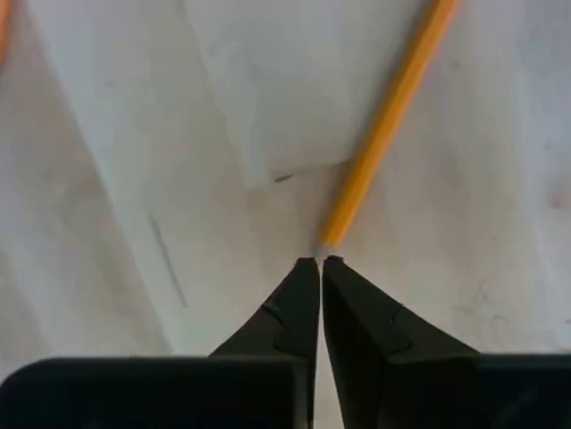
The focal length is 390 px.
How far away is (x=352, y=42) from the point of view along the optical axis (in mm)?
117

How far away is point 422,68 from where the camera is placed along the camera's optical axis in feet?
0.383

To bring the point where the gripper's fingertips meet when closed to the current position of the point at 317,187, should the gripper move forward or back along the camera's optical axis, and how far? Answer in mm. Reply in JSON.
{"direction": "forward", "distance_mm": 18}

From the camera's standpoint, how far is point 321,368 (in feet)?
0.466

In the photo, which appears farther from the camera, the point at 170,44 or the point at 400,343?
the point at 170,44

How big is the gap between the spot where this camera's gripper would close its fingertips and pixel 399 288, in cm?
3.7

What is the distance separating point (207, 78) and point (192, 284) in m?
0.070

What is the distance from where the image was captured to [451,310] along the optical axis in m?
0.134

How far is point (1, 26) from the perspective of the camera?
0.119 metres

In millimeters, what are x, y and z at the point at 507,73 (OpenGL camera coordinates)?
(67, 43, -116)

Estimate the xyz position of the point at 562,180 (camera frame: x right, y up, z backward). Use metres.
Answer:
(0.089, 0.011, -0.122)

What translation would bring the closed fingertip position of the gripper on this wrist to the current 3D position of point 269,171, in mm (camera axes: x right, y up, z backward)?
(-17, 33, -18)

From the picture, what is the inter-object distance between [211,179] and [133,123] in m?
0.031

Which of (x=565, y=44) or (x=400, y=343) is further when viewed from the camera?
(x=565, y=44)

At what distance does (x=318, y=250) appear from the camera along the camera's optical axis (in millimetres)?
132

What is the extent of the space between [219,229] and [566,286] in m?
0.120

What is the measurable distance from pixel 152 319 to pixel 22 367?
5.8 centimetres

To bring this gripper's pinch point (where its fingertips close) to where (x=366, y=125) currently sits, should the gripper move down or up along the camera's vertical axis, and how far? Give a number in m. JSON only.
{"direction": "up", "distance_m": 0.046}

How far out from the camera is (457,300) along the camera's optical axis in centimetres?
13.3

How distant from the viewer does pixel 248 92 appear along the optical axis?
12.2 cm

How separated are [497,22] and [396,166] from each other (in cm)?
5.1

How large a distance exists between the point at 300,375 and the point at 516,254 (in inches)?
4.68

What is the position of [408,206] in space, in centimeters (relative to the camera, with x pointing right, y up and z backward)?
(4.0, 0.3, -12.7)

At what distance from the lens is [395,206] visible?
0.417ft
